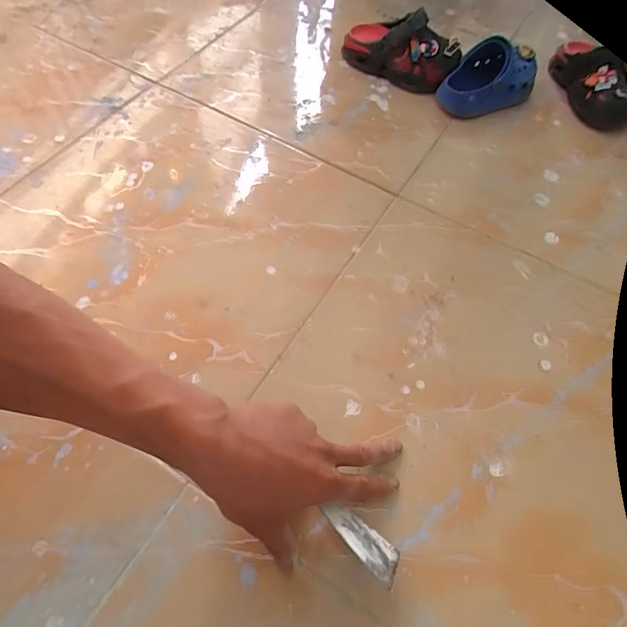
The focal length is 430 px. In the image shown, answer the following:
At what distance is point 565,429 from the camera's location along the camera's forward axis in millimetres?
404

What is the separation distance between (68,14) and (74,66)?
118 millimetres

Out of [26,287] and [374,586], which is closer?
[26,287]

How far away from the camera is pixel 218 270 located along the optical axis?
477 mm

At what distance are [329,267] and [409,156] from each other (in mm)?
208

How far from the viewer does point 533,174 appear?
563 mm

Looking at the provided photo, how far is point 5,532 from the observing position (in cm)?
34.9

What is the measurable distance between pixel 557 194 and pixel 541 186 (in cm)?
2.2

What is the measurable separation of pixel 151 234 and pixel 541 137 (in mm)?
548

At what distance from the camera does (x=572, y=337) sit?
17.82 inches

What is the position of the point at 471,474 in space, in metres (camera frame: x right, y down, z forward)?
(0.140, 0.142, 0.381)

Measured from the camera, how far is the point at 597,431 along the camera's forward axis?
1.333ft

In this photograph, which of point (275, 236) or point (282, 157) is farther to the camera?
point (282, 157)

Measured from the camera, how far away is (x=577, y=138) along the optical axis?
602 mm

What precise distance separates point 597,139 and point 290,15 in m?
0.508

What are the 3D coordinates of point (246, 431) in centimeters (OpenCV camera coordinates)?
(-4.4, 7.8, 28.6)

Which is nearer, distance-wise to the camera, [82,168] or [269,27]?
[82,168]

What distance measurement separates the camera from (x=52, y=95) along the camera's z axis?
0.628 meters

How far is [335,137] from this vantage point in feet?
1.902

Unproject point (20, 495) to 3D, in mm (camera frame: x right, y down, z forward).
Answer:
(-247, 154, 363)

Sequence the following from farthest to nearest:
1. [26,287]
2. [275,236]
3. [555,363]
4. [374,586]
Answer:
[275,236], [555,363], [374,586], [26,287]

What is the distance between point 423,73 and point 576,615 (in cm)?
65.1

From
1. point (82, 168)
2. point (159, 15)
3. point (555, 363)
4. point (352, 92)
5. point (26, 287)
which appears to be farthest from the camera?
point (159, 15)
